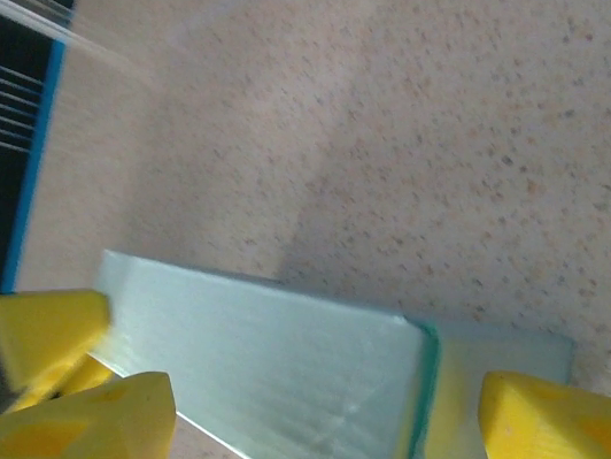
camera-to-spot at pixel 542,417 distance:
7 cm
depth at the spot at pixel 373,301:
21 cm
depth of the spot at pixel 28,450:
7 cm
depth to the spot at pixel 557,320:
16 cm
